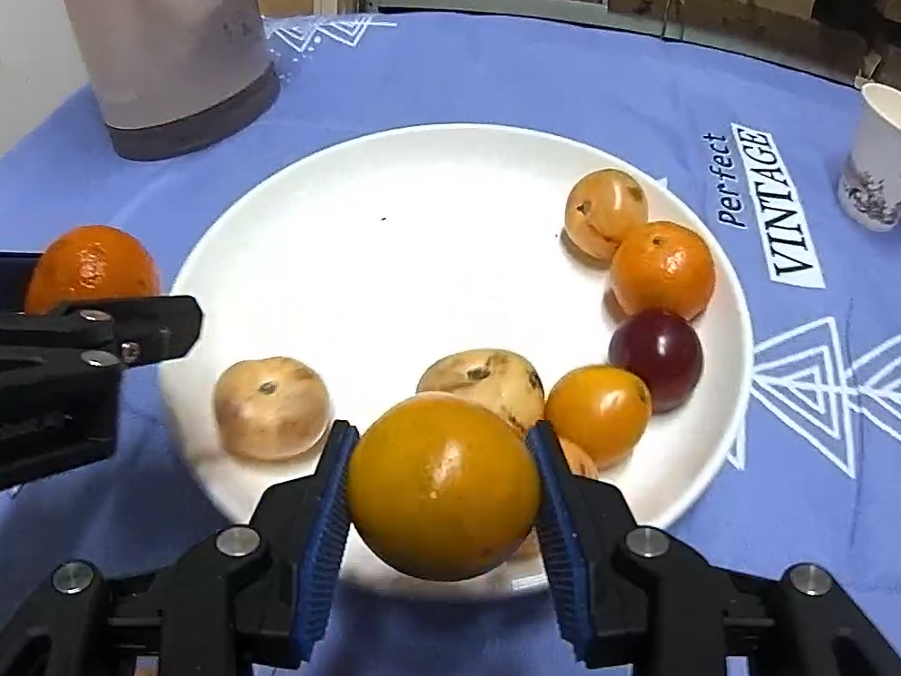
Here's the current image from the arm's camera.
> If depth is the z coordinate along the optical axis, pointing away from the lens, is the depth of the cup lower than that of the orange at (440, 477)?
[a] yes
[b] no
b
> In a NumPy image array indexed as img[row, col] with row 0 at the top, is the row index of the orange at (440, 477) larger than that of the cup?
[a] no
[b] yes
b
> Spin the picture a full turn in its own plane. Which side of the orange at (440, 477) is the cup on then, left or right?
[a] right
[b] left
a
> A mislabeled point sits on the orange at (440, 477) although it was supposed to mark the cup. Is the mistake an offset to the left or right?
[a] right
[b] left
b
> If a flash went off at the camera, which object would its light reach first, the cup or the orange at (440, 477)?
[a] the orange
[b] the cup
a
